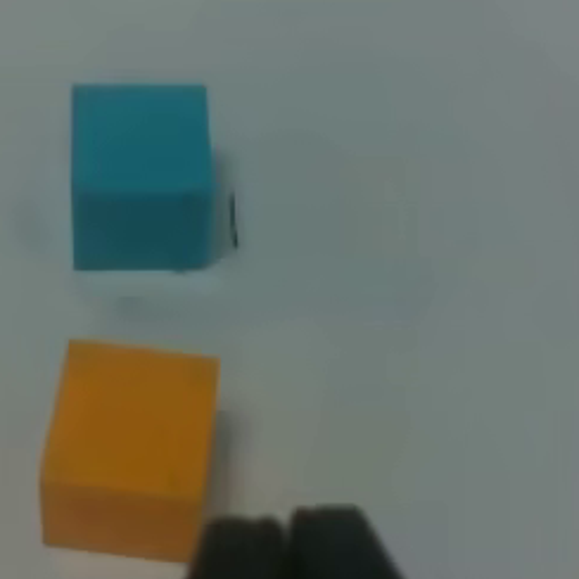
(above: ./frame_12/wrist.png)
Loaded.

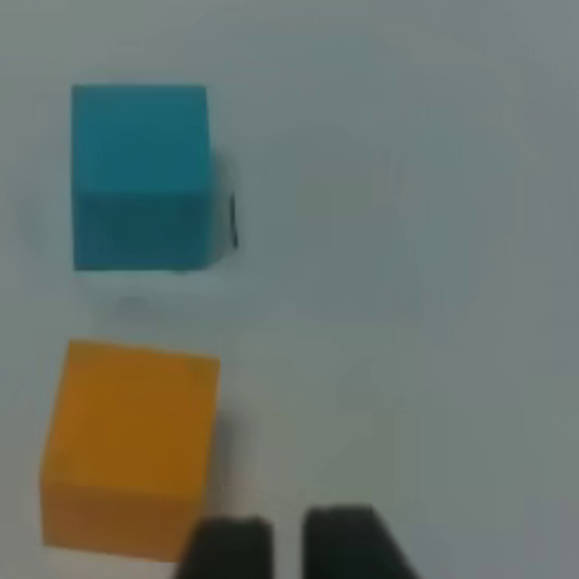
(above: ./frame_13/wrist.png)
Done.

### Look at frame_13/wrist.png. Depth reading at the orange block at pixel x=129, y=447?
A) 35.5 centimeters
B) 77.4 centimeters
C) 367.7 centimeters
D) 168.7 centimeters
A)

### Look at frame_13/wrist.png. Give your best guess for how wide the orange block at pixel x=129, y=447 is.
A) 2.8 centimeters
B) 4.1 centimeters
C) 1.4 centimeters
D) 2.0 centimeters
B)

